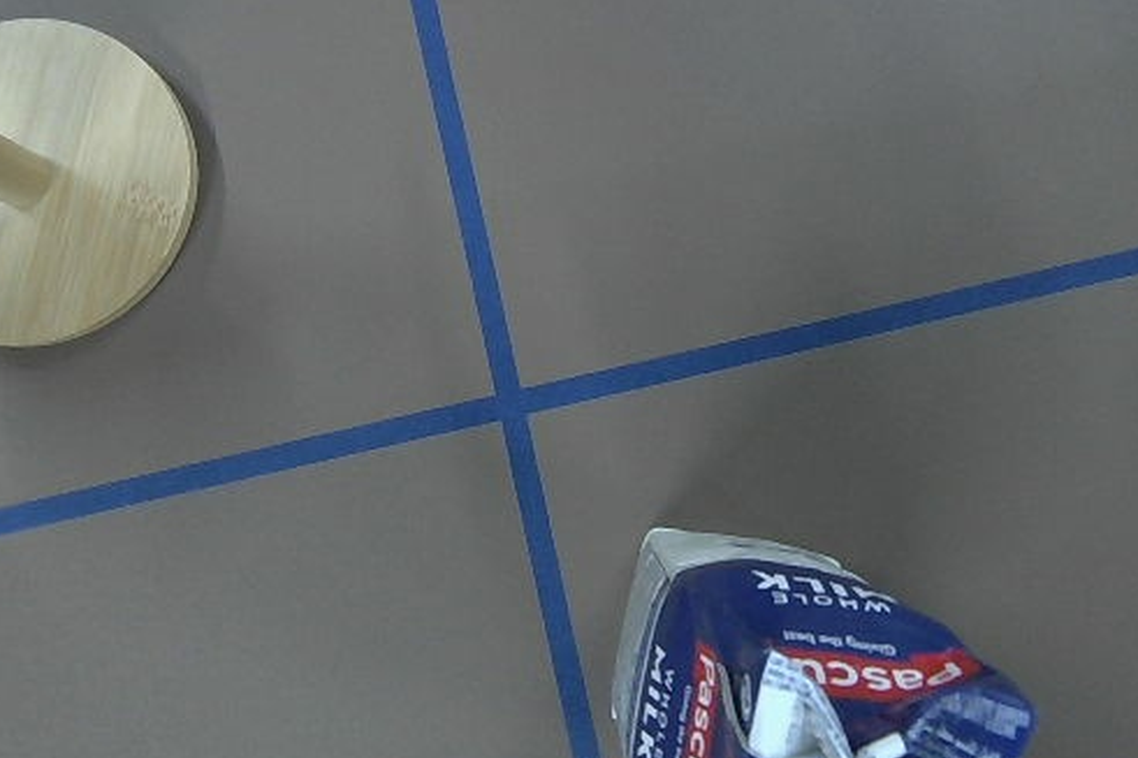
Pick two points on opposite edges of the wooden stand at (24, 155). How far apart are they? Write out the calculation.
True size: about 12.7 cm
Opposite edges: (14, 22), (39, 344)
Size in pixels = sqrt((39 - 14)^2 + (344 - 22)^2) = 323 px
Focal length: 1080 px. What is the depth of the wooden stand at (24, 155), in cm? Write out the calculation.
Depth = focal length * true size / size in pixels = 1080 * 12.7 / 323 = 42.5 cm
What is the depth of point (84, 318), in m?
0.407
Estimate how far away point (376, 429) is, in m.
0.412
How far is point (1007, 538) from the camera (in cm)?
41.0
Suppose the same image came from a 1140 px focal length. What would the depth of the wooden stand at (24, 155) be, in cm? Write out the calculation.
Depth = focal length * true size / size in pixels = 1140 * 12.7 / 323 = 44.8 cm
